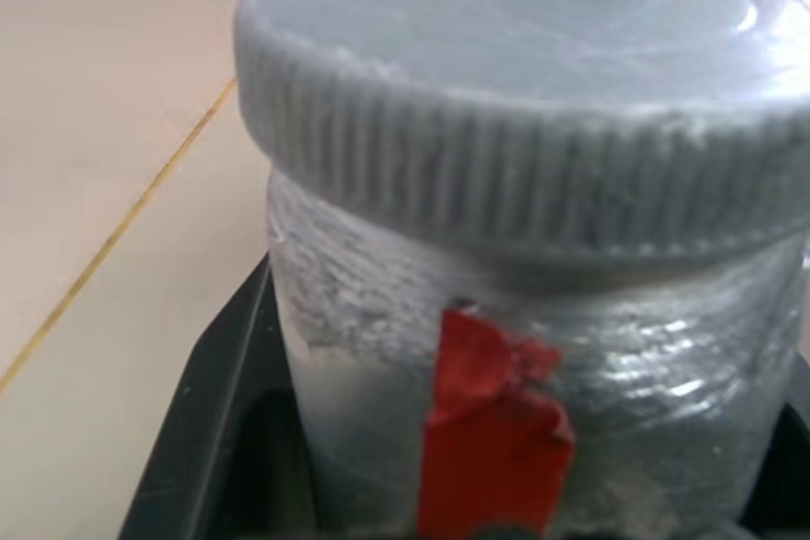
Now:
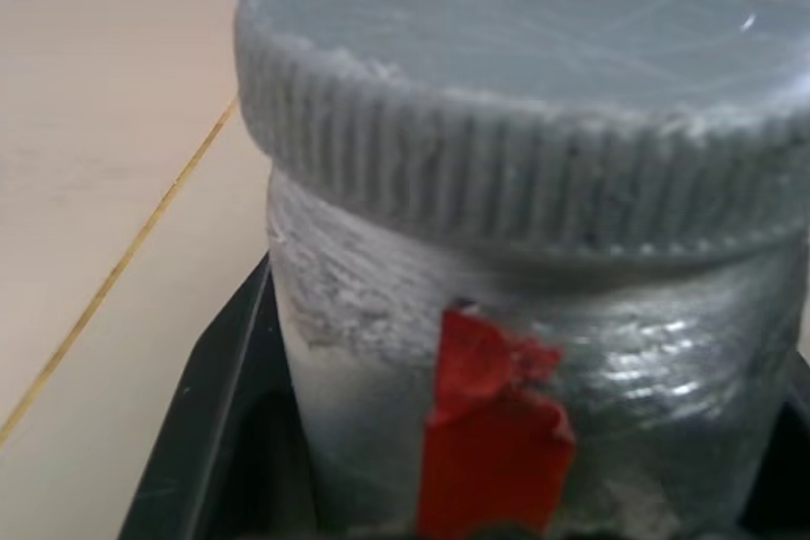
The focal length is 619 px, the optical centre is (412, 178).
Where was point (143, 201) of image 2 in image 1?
[136, 181]
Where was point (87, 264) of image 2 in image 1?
[80, 237]
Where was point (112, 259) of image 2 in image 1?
[105, 233]
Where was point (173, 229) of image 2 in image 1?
[164, 207]
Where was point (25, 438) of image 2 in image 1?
[20, 394]
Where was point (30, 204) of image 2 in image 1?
[27, 181]
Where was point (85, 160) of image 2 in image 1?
[81, 141]
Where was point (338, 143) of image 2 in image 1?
on the gripper
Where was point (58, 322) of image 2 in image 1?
[52, 290]
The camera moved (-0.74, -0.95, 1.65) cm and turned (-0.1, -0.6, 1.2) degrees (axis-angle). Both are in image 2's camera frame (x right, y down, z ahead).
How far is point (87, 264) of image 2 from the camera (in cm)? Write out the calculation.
Same point in image 1: (80, 237)
Lens distortion: small
Without the rotation = (80, 237) rotated by (0.1, 0.6, -1.2) degrees = (90, 242)
Shift in y = 242 − 264 = -22 px
Pixels from centre = 242 − 178 = 64 px
Depth = (focal length × move down − pixels from centre × move ahead) ÷ shift = (619 × (-0.95) − 64 × 1.65) ÷ (-22) = (-588.05 − 105.6) ÷ (-22) = -693.65 ÷ (-22) = 31.5 cm
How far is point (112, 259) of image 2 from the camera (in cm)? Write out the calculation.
Same point in image 1: (105, 233)
Lens distortion: small
Without the rotation = (105, 233) rotated by (0.1, 0.6, -1.2) degrees = (114, 238)
Shift in y = 238 − 259 = -21 px
Pixels from centre = 238 − 178 = 60 px
Depth = (focal length × move down − pixels from centre × move ahead) ÷ shift = (619 × (-0.95) − 60 × 1.65) ÷ (-21) = (-588.05 − 99) ÷ (-21) = -687.05 ÷ (-21) = 32.7 cm
